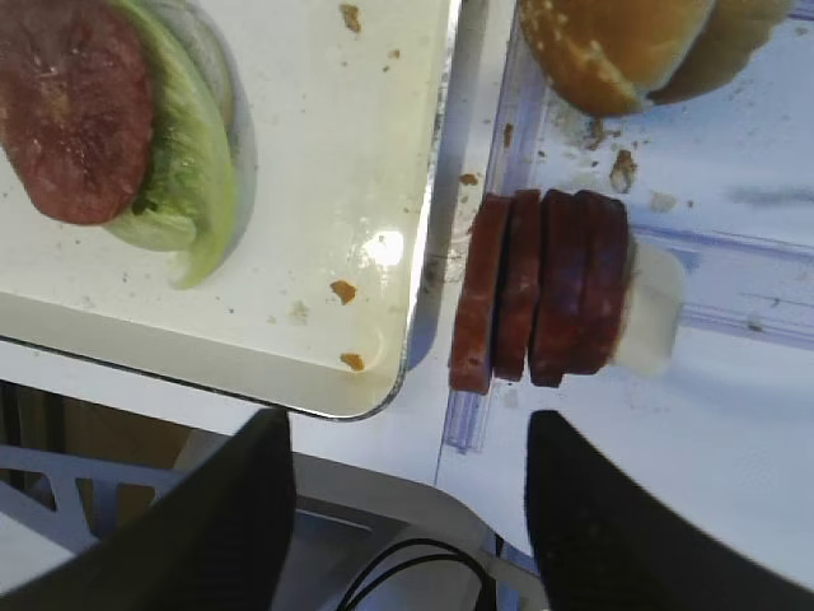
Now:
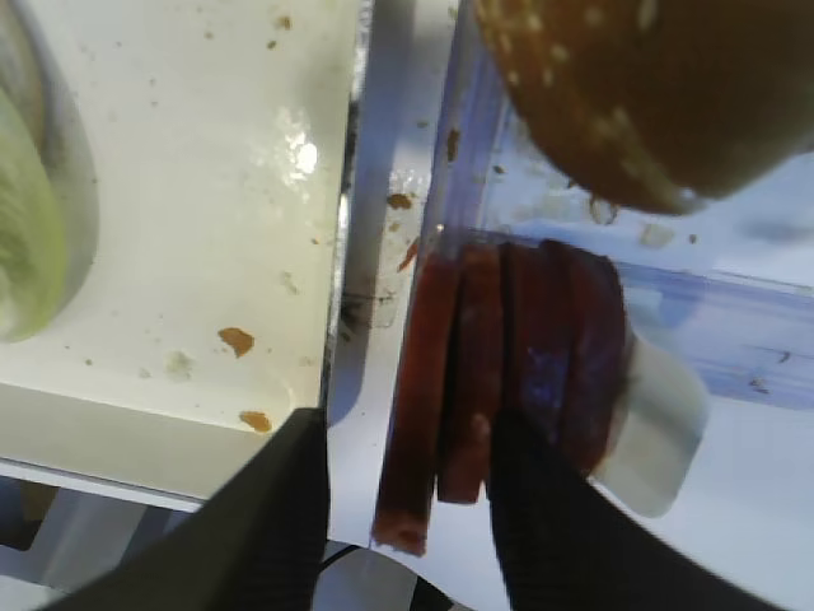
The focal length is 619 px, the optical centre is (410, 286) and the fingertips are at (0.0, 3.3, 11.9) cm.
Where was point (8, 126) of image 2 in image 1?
[212, 119]
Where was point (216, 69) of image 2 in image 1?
[347, 87]
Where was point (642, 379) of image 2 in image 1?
[642, 272]
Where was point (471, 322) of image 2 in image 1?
[518, 227]
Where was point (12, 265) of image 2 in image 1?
[196, 220]
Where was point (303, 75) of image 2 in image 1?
[406, 89]
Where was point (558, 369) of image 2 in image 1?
[579, 258]
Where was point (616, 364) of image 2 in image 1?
[622, 261]
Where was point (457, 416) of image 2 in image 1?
[509, 282]
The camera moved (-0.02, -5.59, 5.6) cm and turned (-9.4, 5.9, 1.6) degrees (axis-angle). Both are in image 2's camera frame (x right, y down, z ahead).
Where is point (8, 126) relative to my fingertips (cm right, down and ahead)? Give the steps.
In image 1: (212, 119)
Lens distortion: small
Without the rotation = (212, 119) rotated by (9.4, -5.9, -1.6) degrees = (117, 1)
Parallax in y = 1 − 126 = -125 px
Pixels from centre = 1 − 286 = -285 px
Depth = (focal length × move down − pixels from centre × move ahead) / parallax = (619 × (-5.59) − (-285) × 5.6) / (-125) = (-3460.21 − (-1596)) / (-125) = -1864.21 / (-125) = 14.9 cm
Right of the camera = (x − centre x) × depth / focal length = (8 − 410) × 14.9 / 619 = -9.7 cm
Down from the camera = (y − centre y) × depth / focal length = (126 − 286) × 14.9 / 619 = -3.9 cm
From the fingertips = (right, down, depth) − fingertips = (-9.7, -3.9, 14.9) − (0.0, 3.3, 11.9) = (-9.7, -7.2, 3.0) cm
Between the fingers? no
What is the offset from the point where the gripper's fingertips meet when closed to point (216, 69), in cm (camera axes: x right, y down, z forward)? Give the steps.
In image 1: (347, 87)
Lens distortion: small
Without the rotation = (347, 87) rotated by (9.4, -5.9, -1.6) degrees = (267, -34)
Parallax in y = -34 − 69 = -103 px
Pixels from centre = -34 − 286 = -320 px
Depth = (focal length × move down − pixels from centre × move ahead) / parallax = (619 × (-5.59) − (-320) × 5.6) / (-103) = (-3460.21 − (-1792)) / (-103) = -1668.21 / (-103) = 16.2 cm
Right of the camera = (x − centre x) × depth / focal length = (216 − 410) × 16.2 / 619 = -5.1 cm
Down from the camera = (y − centre y) × depth / focal length = (69 − 286) × 16.2 / 619 = -5.7 cm
From the fingertips = (right, down, depth) − fingertips = (-5.1, -5.7, 16.2) − (0.0, 3.3, 11.9) = (-5.1, -9.0, 4.3) cm
Between the fingers? no
